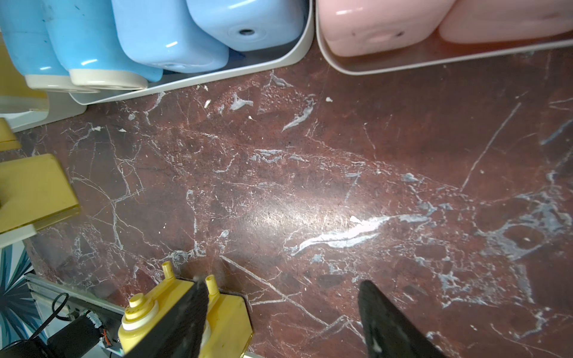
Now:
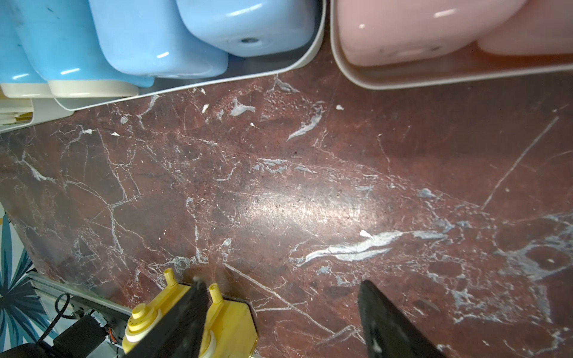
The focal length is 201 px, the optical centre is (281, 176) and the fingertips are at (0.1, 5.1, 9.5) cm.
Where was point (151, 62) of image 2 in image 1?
[161, 51]
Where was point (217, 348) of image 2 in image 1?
[212, 337]
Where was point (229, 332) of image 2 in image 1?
[224, 322]
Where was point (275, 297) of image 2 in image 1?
[270, 289]
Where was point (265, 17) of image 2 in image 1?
[260, 11]
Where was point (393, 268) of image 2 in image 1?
[382, 253]
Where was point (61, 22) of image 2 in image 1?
[85, 18]
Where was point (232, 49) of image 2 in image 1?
[231, 42]
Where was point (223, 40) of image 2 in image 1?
[223, 31]
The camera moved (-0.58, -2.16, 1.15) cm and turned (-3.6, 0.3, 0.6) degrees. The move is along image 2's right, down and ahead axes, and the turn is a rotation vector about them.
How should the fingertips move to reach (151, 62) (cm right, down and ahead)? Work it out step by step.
Same point in image 1: (161, 51)
Lens distortion: small, but non-square pixels can throw off triangulation
Depth: about 10.3 cm
Right of the camera: about -6.7 cm
Down from the camera: about -5.4 cm
Offset = (right, down, depth) - fingertips = (-6.7, -5.4, 10.3) - (0.1, 5.1, 9.5) = (-6.8, -10.5, 0.8) cm
Between the fingers? no
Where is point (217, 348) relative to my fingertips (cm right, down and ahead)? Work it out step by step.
Same point in image 1: (212, 337)
Lens distortion: small
Without the rotation = (212, 337) rotated by (3.6, -0.3, -0.6) degrees = (216, 318)
Parallax in y = 318 - 348 = -30 px
Pixels from centre = 318 - 176 = 142 px
Depth = (focal length * move down - pixels from centre * move ahead) / parallax = (201 * (-2.16) - 142 * 1.15) / (-30) = (-434.16 - 163.3) / (-30) = -597.46 / (-30) = 19.9 cm
Right of the camera: about -6.3 cm
Down from the camera: about 15.9 cm
Offset = (right, down, depth) - fingertips = (-6.3, 15.9, 19.9) - (0.1, 5.1, 9.5) = (-6.4, 10.8, 10.4) cm
Between the fingers? no
